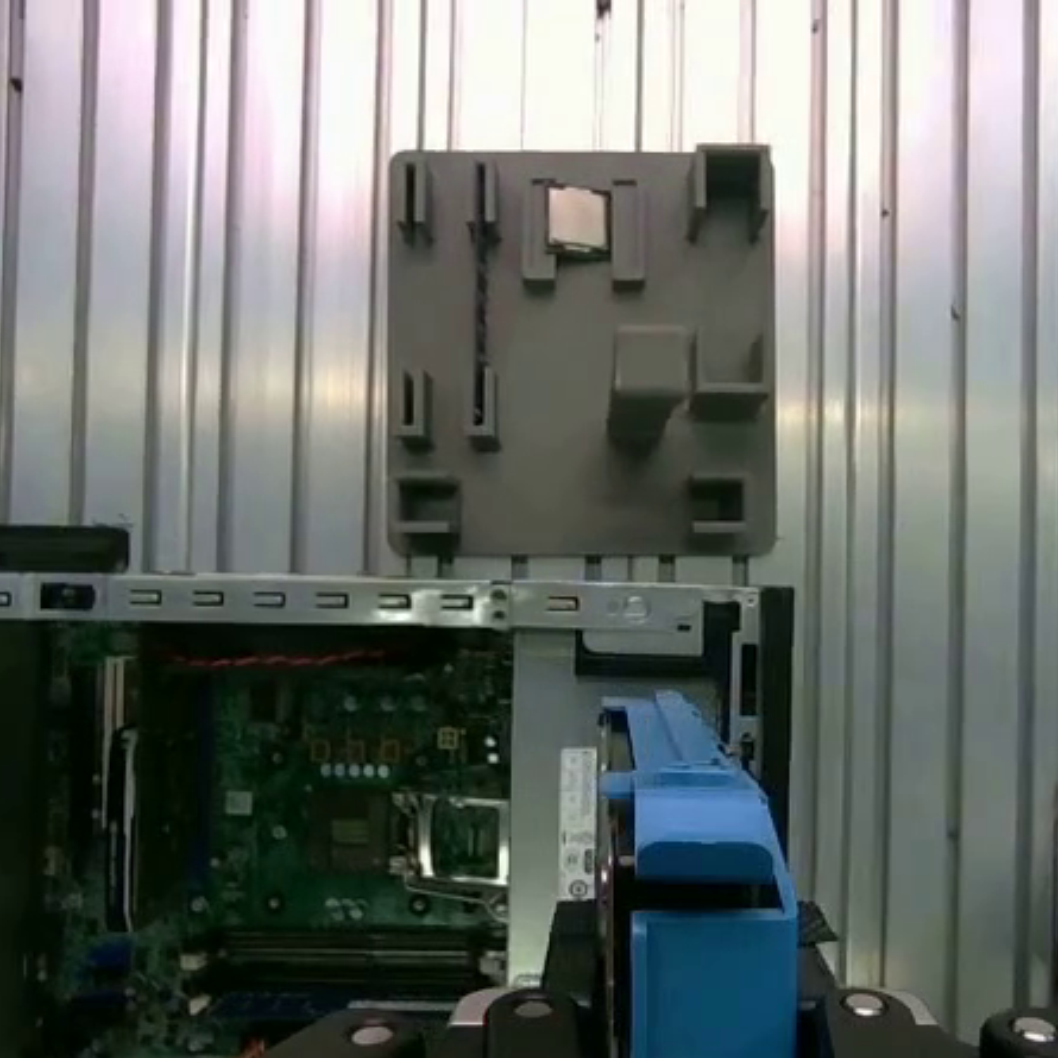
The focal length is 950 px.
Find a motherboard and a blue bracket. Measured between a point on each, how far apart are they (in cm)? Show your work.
Motherboard: at (279, 814), depth ≈ 48.7 cm
Blue bracket: at (712, 968), depth ≈ 11.6 cm
Gap in the image plane ≈ 20.1 cm
Depth gap = 48.7 - 11.6 = 37.1 cm
Total distance = √(gap in the image plane² + depth gap²) = √(20.1² + 37.1²) = 42.2 cm
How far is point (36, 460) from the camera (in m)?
0.506
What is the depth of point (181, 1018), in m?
0.481
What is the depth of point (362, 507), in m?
0.510
